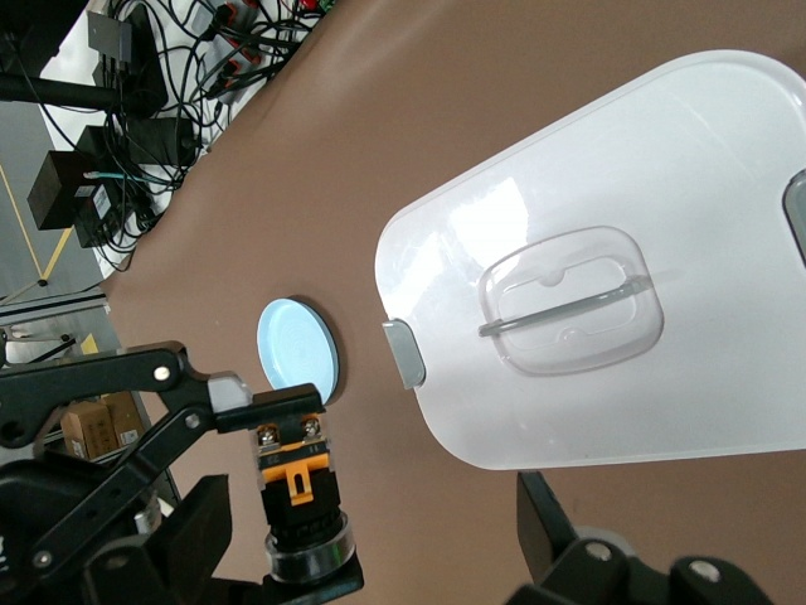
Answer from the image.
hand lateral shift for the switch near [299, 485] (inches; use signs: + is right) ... -2
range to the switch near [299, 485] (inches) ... 11
